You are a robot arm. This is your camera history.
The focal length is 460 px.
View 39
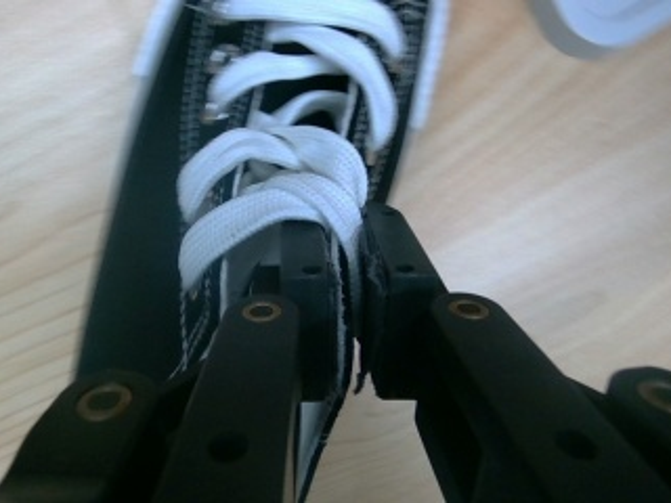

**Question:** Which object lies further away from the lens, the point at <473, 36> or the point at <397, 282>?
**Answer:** the point at <473, 36>

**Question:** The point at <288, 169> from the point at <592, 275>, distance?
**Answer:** 13.7 centimetres

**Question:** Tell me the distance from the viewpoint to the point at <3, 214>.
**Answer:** 16.1 centimetres

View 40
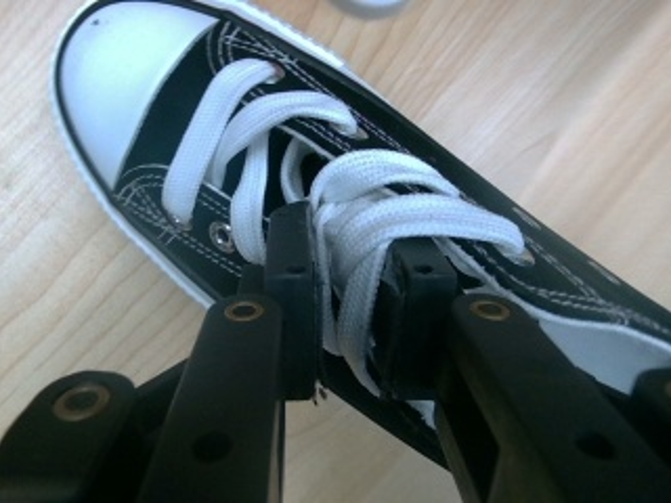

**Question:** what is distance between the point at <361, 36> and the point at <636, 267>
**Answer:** 16.2 centimetres

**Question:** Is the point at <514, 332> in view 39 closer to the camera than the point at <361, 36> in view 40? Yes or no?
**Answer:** yes

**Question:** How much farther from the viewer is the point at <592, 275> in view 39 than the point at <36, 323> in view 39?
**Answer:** 2.7 centimetres

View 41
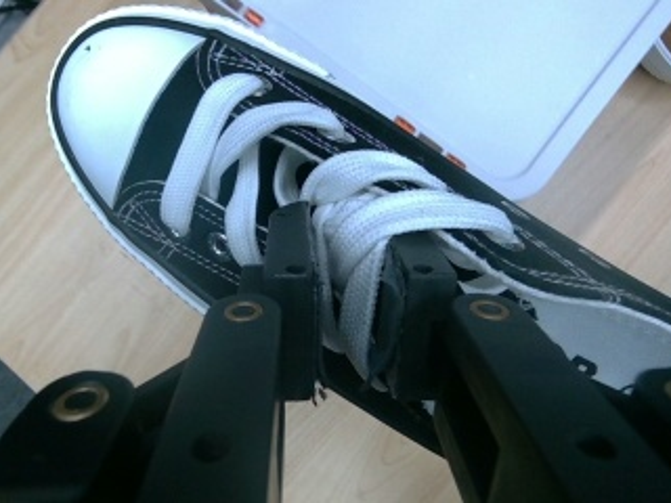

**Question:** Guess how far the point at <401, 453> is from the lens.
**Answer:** 35.8 centimetres

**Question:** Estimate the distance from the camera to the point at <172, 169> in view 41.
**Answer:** 12.8 centimetres

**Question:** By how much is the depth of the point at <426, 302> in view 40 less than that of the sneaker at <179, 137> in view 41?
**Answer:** 5.6 centimetres

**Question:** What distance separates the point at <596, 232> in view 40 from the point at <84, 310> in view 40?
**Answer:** 22.2 centimetres

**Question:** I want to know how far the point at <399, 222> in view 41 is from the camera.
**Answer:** 10.1 centimetres

